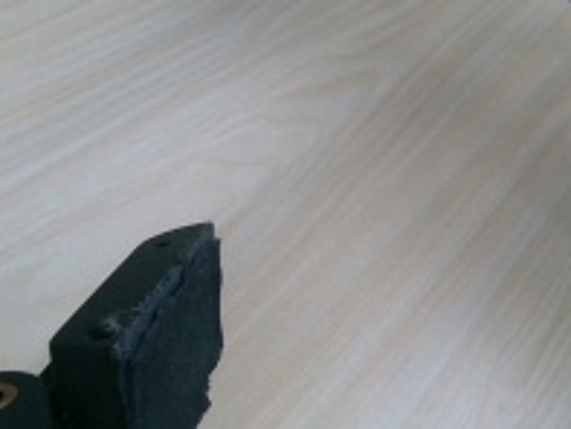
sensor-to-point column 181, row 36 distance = 33.1 centimetres.
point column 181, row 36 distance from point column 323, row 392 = 19.1 centimetres.
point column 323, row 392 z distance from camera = 26.8 centimetres.
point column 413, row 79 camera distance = 37.1 centimetres.
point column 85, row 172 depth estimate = 28.1 centimetres.
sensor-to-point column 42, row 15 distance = 31.0 centimetres.
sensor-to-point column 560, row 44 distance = 43.6 centimetres.
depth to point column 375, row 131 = 34.3 centimetres.
